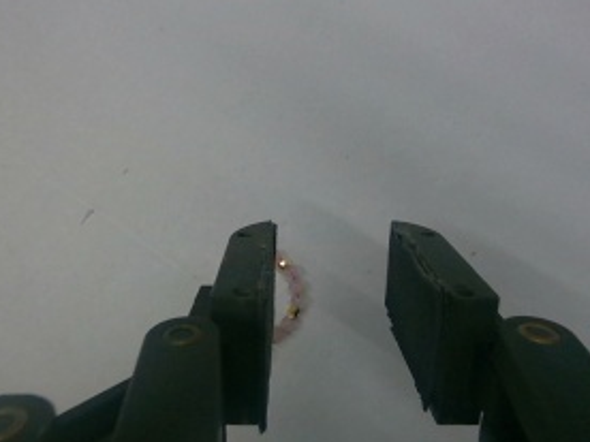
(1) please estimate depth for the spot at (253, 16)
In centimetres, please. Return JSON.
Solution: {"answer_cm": 15.5}
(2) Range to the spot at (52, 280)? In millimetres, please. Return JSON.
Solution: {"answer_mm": 147}
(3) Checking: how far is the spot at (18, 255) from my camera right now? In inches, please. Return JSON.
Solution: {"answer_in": 5.9}
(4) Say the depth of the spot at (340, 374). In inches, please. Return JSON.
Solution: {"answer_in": 5.2}
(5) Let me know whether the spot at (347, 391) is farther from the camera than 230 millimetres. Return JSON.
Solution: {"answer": false}
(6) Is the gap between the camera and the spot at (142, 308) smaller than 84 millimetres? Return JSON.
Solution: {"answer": false}
